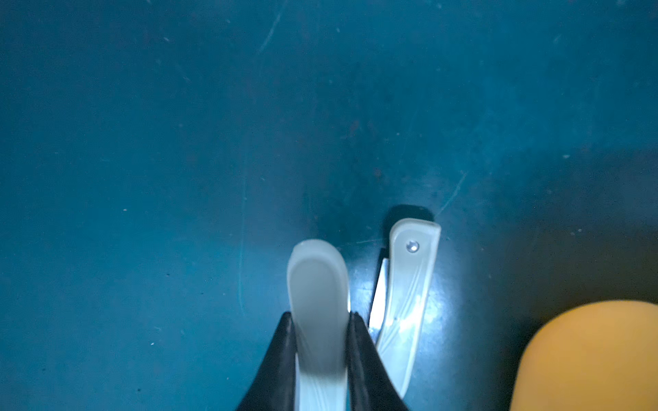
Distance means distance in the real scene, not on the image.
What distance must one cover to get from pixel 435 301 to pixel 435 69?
102 millimetres

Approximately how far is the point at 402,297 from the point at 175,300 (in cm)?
13.4

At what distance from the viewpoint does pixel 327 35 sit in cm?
10.2

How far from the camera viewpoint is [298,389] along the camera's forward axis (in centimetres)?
8.8

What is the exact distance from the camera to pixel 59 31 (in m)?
0.122

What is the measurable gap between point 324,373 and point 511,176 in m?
0.109

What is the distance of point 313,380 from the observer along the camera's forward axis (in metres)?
0.087

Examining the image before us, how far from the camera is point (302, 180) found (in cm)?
11.5

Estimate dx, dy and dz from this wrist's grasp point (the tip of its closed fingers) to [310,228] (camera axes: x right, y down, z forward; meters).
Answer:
(-0.008, -0.037, 0.024)

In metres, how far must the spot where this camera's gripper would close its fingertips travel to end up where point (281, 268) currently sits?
0.042

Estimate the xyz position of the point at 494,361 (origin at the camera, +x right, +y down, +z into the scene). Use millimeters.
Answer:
(85, 77, 116)

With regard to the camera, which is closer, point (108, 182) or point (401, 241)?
point (401, 241)

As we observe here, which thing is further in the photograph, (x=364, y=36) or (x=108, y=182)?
(x=108, y=182)

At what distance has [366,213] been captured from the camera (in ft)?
0.372

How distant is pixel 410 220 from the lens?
0.107m

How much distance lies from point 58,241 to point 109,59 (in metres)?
0.116

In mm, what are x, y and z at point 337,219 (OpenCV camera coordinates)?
(6, 9, 116)

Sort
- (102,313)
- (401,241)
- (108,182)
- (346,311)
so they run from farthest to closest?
(102,313) > (108,182) > (401,241) > (346,311)

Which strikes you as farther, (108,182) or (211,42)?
(108,182)

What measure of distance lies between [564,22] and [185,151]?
0.175 m

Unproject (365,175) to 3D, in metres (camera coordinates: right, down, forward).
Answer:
(0.019, -0.011, 0.110)

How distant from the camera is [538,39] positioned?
9.0 centimetres

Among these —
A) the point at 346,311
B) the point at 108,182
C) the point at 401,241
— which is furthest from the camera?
the point at 108,182

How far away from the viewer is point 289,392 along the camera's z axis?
7.2cm

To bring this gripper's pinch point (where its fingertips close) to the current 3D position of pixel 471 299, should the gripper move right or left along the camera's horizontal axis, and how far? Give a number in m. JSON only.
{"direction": "right", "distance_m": 0.071}

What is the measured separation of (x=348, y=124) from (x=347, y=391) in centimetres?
11.1

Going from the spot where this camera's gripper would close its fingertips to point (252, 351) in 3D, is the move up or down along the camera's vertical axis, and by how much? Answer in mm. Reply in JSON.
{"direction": "down", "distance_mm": 36}
